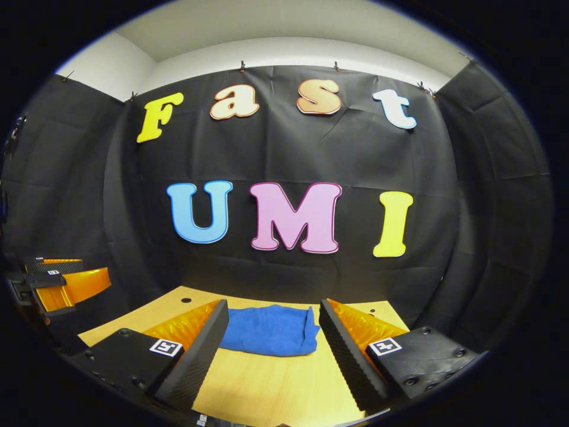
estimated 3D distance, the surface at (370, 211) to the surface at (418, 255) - 0.346 meters
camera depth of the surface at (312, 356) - 0.408 meters
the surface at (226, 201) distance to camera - 0.744 meters
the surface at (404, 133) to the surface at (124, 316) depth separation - 0.189 meters
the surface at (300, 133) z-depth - 0.677 meters
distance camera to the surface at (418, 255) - 0.672 meters
